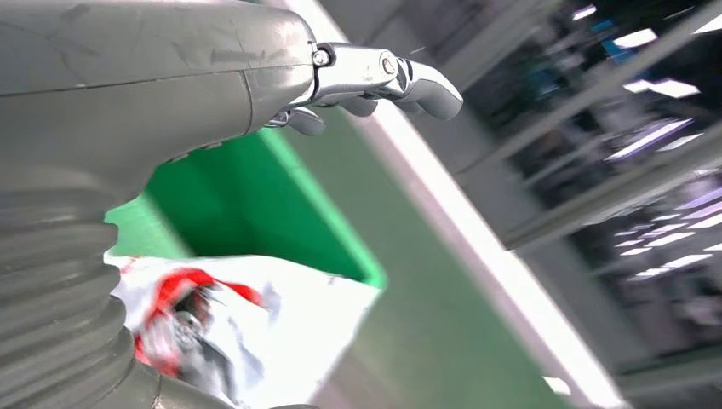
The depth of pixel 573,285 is 249.3 centimetres.
